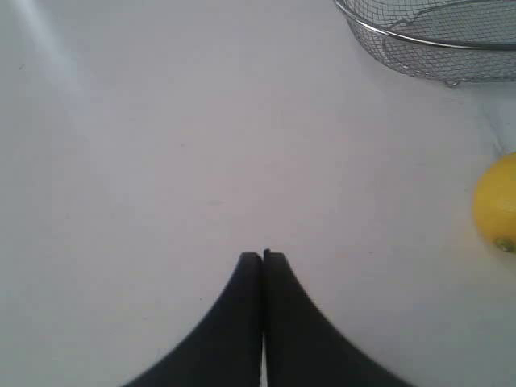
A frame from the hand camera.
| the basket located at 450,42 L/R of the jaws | right |
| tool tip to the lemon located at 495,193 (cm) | 15.2 |
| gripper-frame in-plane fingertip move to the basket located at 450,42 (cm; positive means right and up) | (12.6, 6.1) |
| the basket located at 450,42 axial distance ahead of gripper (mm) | 177 |
